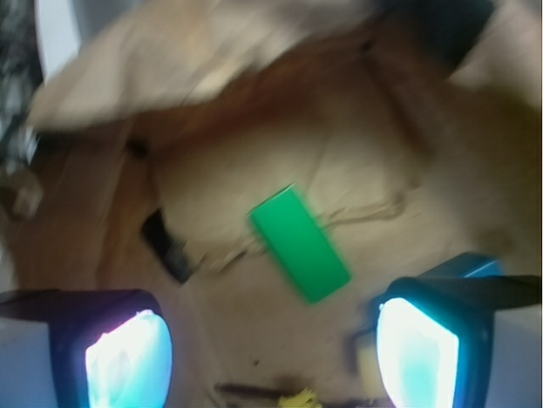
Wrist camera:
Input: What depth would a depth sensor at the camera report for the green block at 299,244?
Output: Around 15 cm.
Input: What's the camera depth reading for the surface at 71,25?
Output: Around 23 cm.
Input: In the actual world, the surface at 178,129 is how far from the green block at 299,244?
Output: Around 11 cm.
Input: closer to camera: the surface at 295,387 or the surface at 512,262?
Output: The surface at 512,262.
